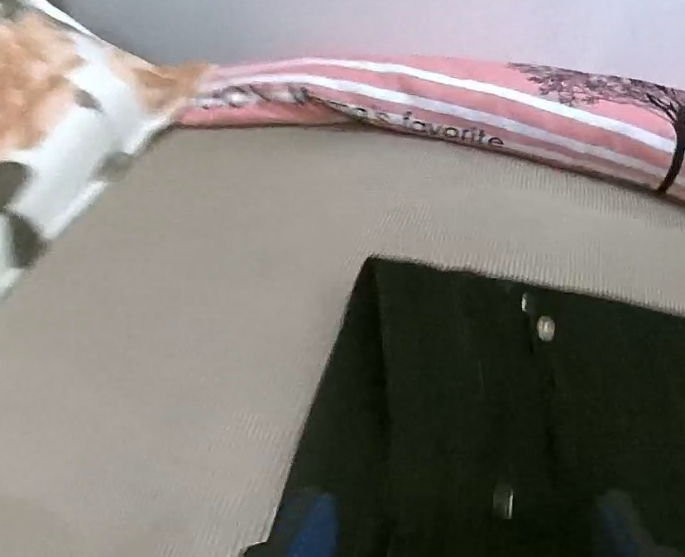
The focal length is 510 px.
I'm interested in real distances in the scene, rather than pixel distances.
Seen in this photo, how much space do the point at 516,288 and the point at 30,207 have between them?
1.022 ft

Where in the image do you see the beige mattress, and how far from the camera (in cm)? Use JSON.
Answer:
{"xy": [128, 343], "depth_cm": 25.2}

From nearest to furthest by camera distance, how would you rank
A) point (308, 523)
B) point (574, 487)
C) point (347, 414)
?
point (308, 523) → point (574, 487) → point (347, 414)

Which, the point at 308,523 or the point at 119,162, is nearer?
the point at 308,523

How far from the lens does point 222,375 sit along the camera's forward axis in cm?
23.7

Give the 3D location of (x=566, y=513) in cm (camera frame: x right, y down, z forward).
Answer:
(8.4, 9.0, 16.8)

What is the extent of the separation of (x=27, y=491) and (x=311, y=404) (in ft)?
0.487

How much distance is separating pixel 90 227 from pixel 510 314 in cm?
27.4

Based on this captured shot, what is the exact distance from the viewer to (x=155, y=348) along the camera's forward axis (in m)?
0.249

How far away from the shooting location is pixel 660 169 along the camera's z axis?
0.993 ft

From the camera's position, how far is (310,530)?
0.095 meters

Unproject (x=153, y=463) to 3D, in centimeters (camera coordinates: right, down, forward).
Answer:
(-8.7, 7.6, 20.6)

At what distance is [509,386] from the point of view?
210 millimetres

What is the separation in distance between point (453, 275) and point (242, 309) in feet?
0.360

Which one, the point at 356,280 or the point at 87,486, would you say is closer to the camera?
the point at 87,486

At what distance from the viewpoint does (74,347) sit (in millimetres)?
252

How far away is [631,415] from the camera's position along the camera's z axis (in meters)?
0.196

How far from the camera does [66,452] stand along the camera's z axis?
21.0cm
